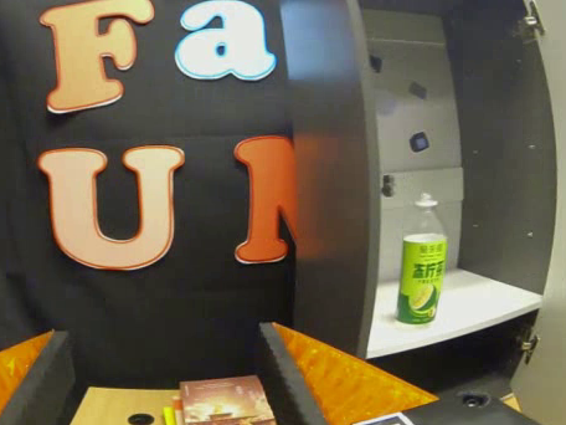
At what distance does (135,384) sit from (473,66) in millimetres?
1147

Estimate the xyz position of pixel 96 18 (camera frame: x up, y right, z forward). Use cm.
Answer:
(53.4, -43.0, 77.1)

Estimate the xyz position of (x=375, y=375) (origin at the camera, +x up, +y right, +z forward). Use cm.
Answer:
(-6.1, 3.4, 12.1)

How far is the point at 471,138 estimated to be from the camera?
30.94 inches

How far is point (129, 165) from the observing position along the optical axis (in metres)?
0.822

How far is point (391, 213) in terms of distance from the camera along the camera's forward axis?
2.572 feet

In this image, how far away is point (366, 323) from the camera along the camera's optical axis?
1.612 ft

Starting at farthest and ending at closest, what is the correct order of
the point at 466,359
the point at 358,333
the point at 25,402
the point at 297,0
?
the point at 466,359 → the point at 297,0 → the point at 358,333 → the point at 25,402

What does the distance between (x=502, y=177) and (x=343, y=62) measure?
444 mm

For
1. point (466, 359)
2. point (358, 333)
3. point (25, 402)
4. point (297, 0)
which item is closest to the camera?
point (25, 402)

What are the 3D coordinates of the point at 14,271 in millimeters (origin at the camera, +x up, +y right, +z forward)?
(-192, -636, 803)

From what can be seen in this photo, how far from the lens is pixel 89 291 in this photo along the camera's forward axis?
847 mm

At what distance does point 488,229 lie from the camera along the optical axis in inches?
29.64

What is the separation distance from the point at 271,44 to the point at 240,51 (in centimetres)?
8.2

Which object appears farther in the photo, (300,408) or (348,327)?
(348,327)

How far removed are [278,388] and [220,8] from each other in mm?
978

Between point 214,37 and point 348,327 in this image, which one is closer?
point 348,327

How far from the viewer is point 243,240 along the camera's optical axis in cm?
89.7

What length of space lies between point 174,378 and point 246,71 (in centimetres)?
87.6

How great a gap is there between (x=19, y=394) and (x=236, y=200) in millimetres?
801

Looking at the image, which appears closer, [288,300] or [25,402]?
[25,402]

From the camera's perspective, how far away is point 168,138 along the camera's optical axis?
84.5 centimetres

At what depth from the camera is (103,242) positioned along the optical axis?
32.61 inches
